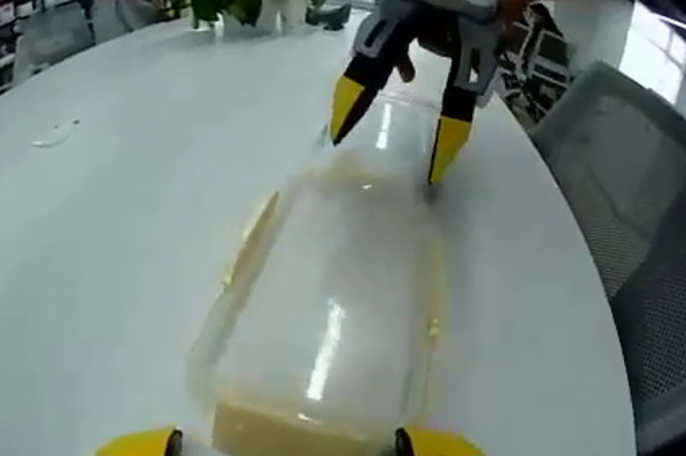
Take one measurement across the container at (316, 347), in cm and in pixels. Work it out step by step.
Physical span ~ 12.3 cm
Opposite edges: (243, 244), (440, 332)
Span in pixels = sqrt((440 - 243)**2 + (332 - 244)**2) = 216 px
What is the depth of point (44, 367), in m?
0.142
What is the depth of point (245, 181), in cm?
25.5
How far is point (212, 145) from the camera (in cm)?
29.4
